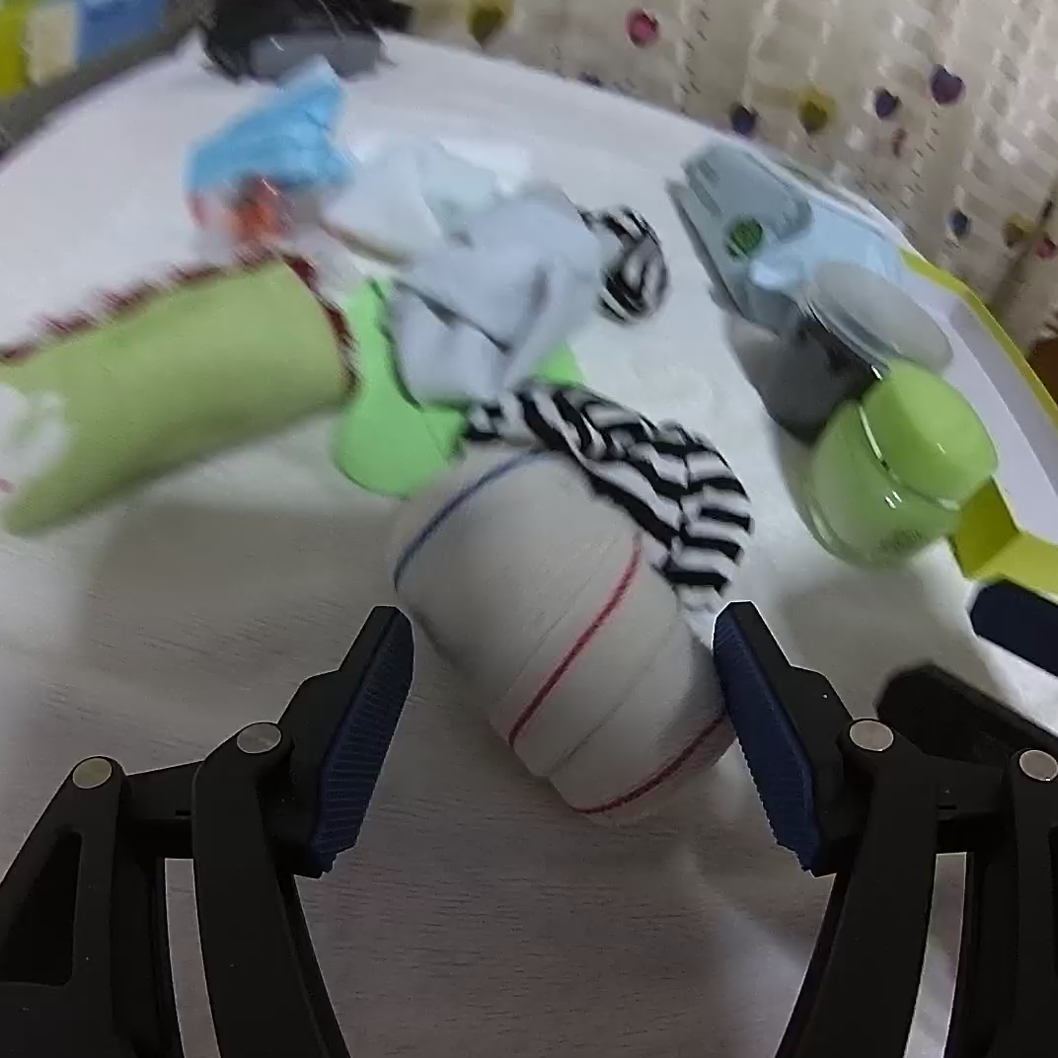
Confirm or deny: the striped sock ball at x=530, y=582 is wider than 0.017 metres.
Yep

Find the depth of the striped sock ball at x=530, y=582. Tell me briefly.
Close to 0.104 metres.

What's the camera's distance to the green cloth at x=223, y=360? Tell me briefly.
Looks like 0.138 metres.

